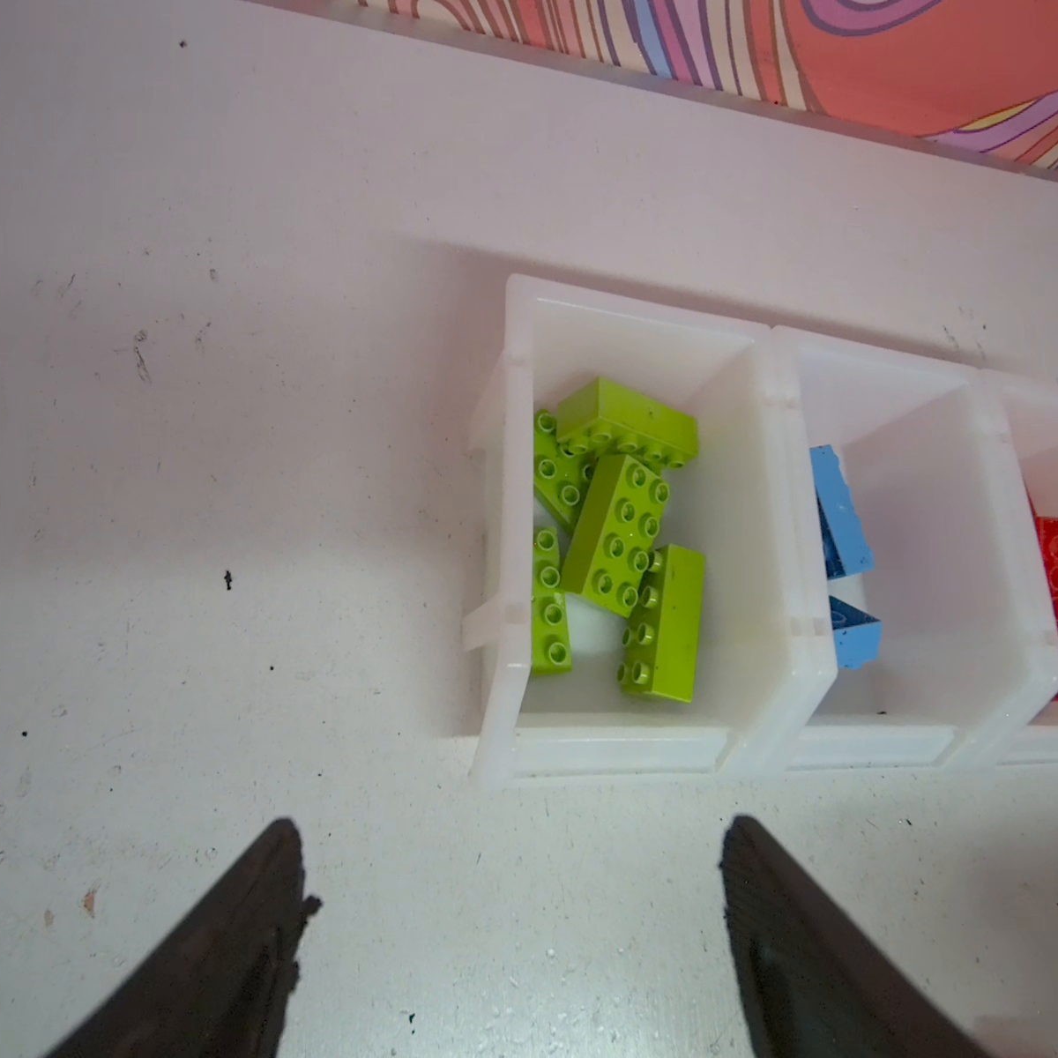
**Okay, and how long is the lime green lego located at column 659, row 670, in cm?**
approximately 6.4 cm

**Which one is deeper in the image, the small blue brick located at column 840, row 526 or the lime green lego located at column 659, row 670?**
the small blue brick

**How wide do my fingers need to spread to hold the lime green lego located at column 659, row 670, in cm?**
approximately 3.1 cm

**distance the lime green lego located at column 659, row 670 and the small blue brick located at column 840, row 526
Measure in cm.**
approximately 12.8 cm

